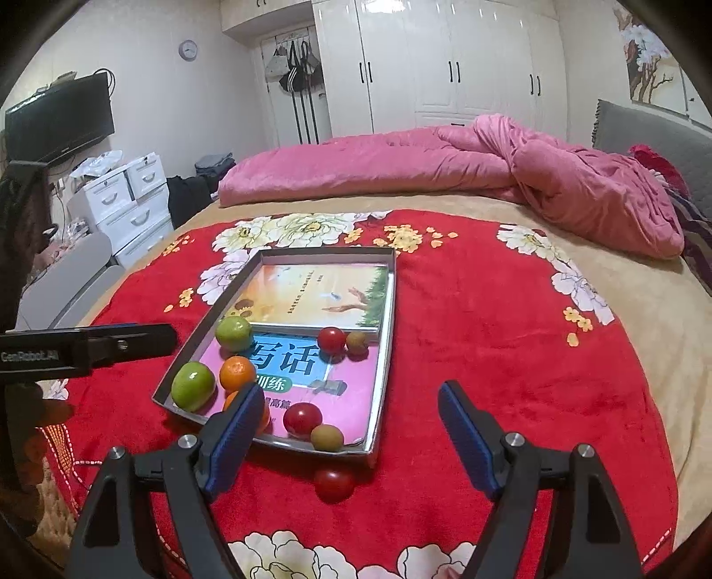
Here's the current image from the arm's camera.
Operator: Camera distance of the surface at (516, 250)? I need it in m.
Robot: 0.38 meters
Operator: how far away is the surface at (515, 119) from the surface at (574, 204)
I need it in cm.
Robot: 240 centimeters
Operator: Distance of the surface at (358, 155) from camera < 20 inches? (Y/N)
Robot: N
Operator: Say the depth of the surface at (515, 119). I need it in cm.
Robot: 179 centimeters
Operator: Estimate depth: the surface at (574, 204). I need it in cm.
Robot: 41 centimeters
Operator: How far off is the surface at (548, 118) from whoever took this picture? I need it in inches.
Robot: 65 inches
